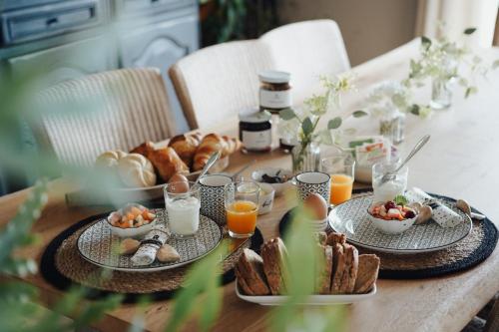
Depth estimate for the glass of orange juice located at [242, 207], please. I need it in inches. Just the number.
73.1

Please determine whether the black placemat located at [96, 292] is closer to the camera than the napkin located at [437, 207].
Yes.

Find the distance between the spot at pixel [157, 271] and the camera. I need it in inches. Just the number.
68.0

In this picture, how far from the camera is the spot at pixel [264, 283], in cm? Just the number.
162.3

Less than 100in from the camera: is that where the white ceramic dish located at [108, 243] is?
Yes.

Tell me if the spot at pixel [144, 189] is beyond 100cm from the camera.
Yes.

